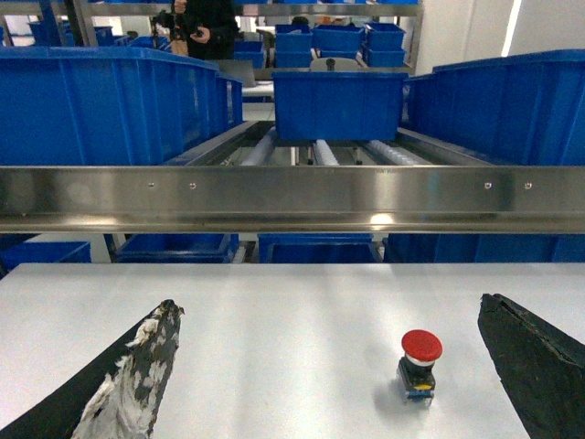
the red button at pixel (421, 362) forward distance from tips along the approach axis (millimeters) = 157
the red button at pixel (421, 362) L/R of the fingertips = right
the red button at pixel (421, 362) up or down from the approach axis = down
